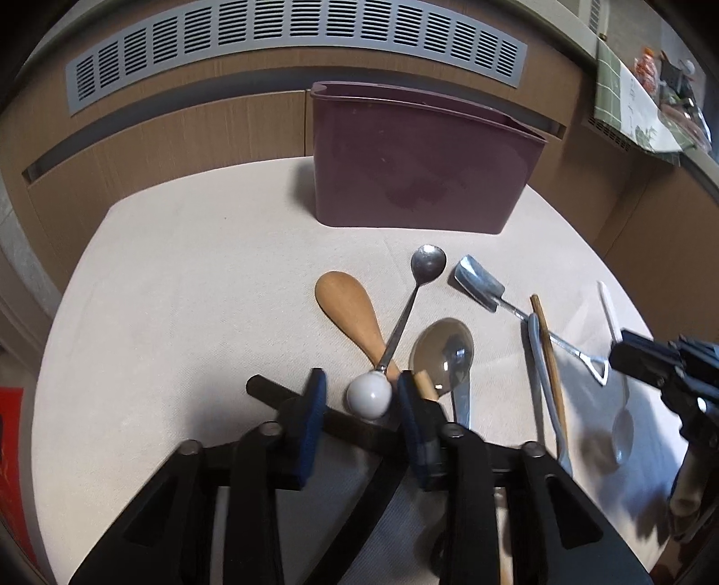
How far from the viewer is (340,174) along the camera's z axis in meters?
0.177

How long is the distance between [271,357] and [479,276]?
5.81 inches

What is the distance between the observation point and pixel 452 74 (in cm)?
24.1

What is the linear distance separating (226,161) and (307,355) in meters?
0.267

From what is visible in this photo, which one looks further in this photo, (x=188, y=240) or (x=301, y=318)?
(x=188, y=240)

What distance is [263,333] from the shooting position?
0.489 feet

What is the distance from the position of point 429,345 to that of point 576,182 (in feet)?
1.909

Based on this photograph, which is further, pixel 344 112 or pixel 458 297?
pixel 458 297

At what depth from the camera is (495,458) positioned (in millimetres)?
69

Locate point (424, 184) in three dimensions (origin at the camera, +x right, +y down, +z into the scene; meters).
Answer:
(0.048, -0.089, 0.189)

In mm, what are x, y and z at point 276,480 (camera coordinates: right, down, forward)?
(-24, 50, 64)

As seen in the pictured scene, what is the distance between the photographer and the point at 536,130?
0.317 metres

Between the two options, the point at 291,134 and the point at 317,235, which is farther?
the point at 291,134

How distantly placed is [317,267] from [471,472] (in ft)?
0.507

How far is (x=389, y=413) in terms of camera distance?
0.127 meters

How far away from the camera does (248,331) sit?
0.485ft

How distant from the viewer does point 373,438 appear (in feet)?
0.384

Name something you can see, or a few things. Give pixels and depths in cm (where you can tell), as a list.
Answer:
- beige worktop [180,292]: 15.9 cm
- wall vent [287,41]
- ball-ended spoon [367,397]: 11.8 cm
- maroon caddy [418,156]: 17.0 cm
